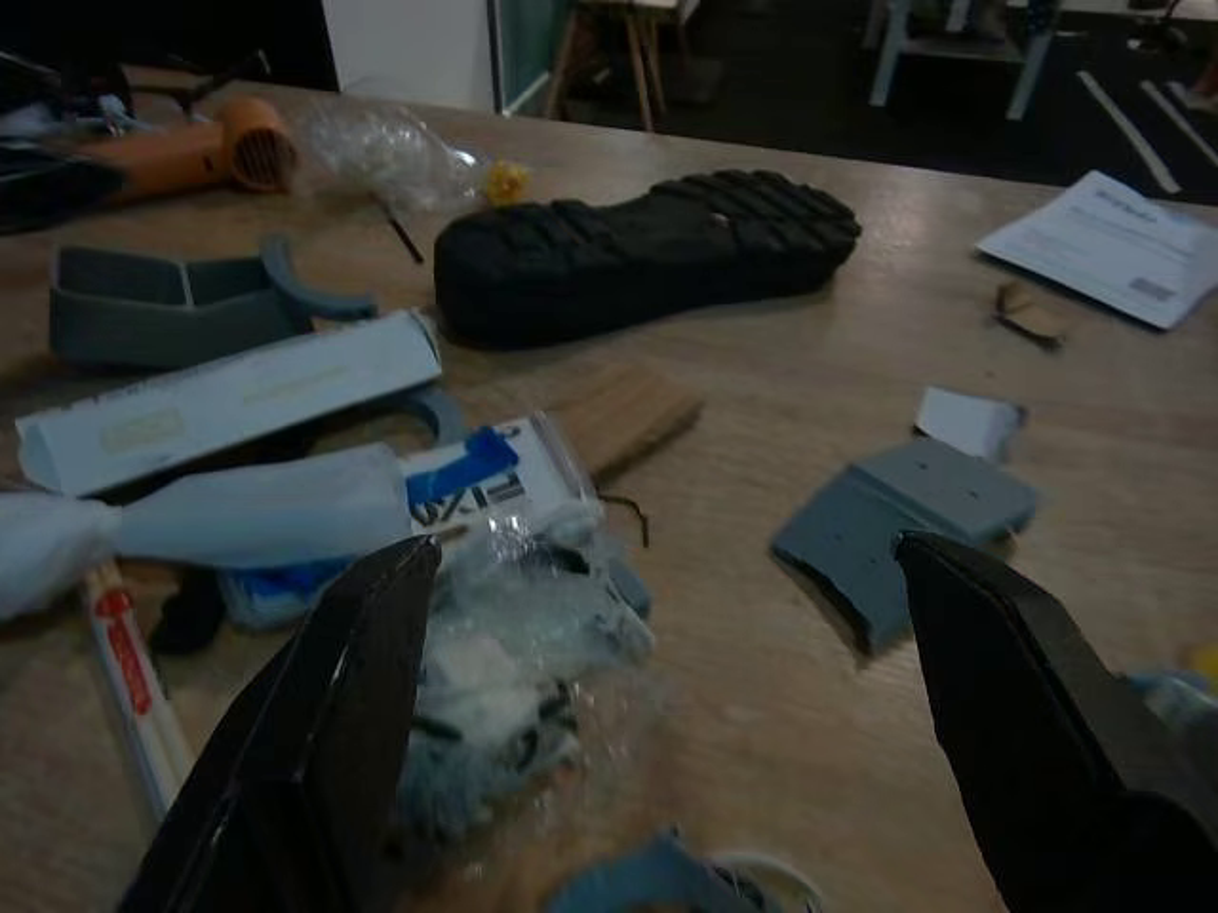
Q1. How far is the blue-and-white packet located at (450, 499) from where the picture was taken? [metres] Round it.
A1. About 0.23 metres from the camera.

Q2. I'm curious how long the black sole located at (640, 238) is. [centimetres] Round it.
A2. About 19 centimetres.

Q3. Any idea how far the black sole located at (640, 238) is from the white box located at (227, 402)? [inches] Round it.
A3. Somewhere around 7 inches.

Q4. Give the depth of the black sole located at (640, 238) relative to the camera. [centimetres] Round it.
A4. About 32 centimetres.

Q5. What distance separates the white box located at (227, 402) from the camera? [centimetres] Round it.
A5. 26 centimetres, roughly.

